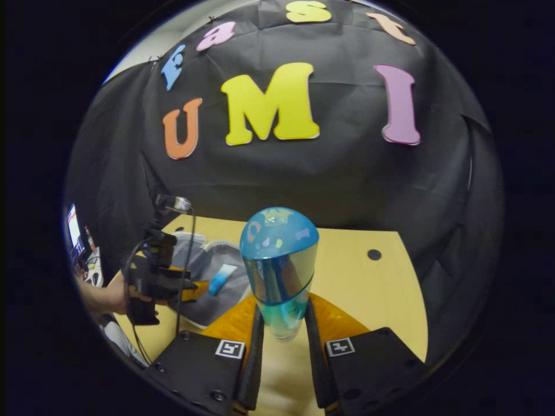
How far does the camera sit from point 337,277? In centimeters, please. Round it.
Approx. 46 cm.
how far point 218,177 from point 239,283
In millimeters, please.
Approx. 554 mm.
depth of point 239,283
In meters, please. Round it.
Approx. 0.45 m.
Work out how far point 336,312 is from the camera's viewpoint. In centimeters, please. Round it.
Approx. 10 cm.
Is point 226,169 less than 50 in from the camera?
Yes.
